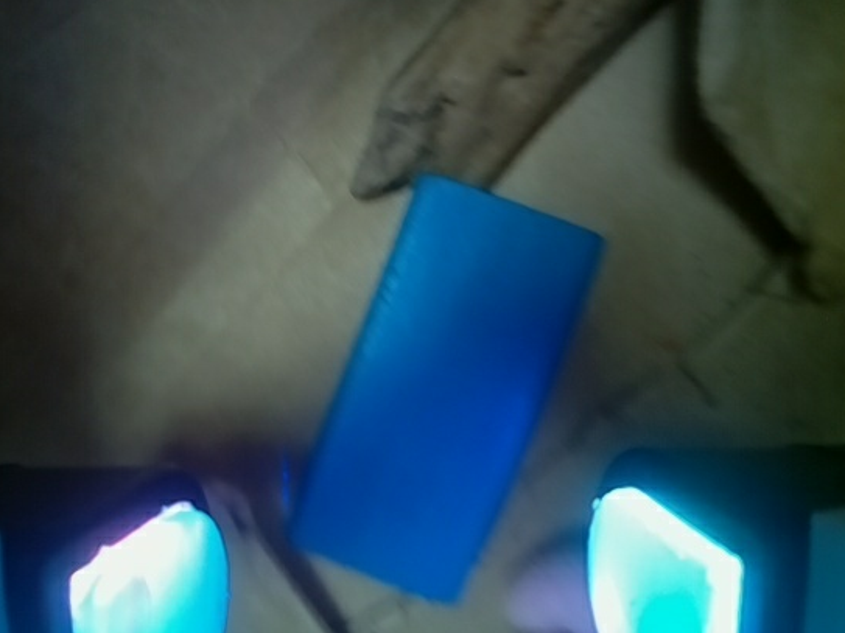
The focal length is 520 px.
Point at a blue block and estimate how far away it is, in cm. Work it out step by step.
Position in the image: (478, 300)
Edge pixels: (373, 576), (516, 205)
Size in pixels = √((516 − 373)² + (576 − 205)²) = 398 px
Actual size ≈ 6.0 cm
Distance = focal length × actual size ÷ size in pixels = 520 × 6.0 ÷ 398 = 7.8 cm
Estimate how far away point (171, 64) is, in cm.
7.4
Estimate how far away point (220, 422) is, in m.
0.09
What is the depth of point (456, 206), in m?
0.07
